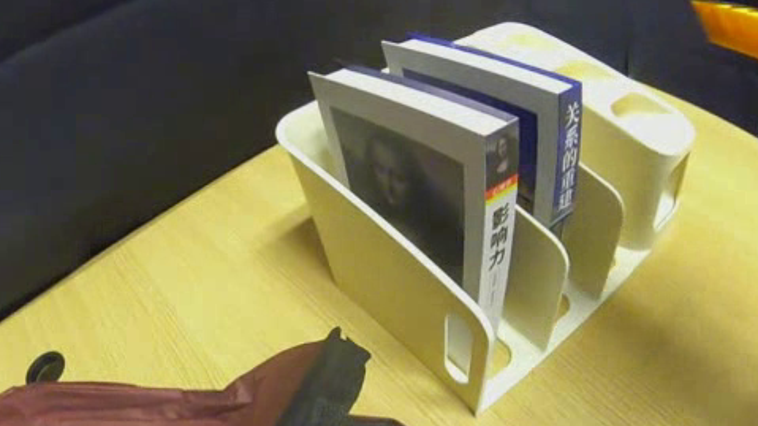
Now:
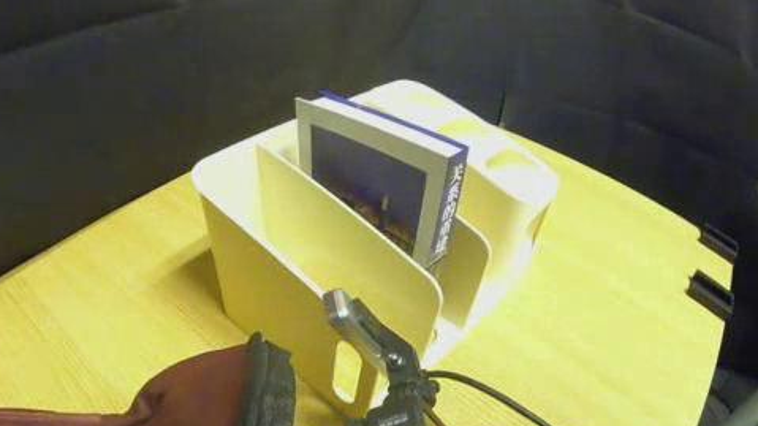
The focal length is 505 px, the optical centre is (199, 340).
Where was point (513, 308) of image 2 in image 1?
[654, 271]
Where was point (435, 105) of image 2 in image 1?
[549, 47]
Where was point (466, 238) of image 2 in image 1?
[594, 191]
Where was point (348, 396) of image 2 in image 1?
[462, 376]
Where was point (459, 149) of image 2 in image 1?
[562, 85]
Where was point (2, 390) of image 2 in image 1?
[102, 362]
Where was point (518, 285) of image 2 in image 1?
[660, 246]
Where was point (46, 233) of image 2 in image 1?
[151, 203]
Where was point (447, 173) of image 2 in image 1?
[552, 113]
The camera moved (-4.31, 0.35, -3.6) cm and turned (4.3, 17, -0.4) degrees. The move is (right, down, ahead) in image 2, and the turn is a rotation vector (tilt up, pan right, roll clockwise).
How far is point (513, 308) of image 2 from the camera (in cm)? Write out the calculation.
Match in image 1: (654, 271)
Lens distortion: too large to triangulate
Estimated depth ≈ 50.3 cm
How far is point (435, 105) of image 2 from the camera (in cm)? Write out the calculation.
Match in image 1: (549, 47)
Lens distortion: too large to triangulate
Estimated depth ≈ 51.5 cm
